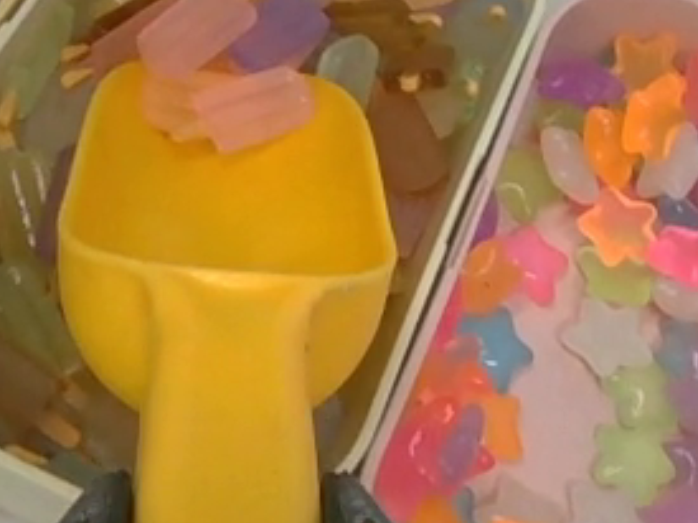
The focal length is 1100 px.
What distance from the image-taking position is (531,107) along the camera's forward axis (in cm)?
28.0

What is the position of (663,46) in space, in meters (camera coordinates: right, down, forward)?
(0.079, -0.054, 0.289)

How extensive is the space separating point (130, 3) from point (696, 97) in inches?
5.66

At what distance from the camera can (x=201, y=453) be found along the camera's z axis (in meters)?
0.13

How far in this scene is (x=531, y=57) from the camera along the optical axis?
261 millimetres

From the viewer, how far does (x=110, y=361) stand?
17.0 cm

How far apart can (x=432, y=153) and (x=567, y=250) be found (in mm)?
48

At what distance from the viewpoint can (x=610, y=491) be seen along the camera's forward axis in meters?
0.26

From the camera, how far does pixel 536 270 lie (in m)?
0.28

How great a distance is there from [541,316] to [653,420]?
0.118 ft

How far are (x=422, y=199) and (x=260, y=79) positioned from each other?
47 mm

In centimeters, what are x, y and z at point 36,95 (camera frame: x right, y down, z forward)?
(-6.8, -3.6, 23.6)

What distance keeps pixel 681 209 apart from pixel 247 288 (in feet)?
0.51

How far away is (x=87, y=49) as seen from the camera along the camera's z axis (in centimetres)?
24.5

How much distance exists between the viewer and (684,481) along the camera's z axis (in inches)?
10.17

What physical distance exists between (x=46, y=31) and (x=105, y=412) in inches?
3.31

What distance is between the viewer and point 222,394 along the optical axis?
14.4cm

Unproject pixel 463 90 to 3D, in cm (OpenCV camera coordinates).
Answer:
(2.6, -4.0, 26.4)
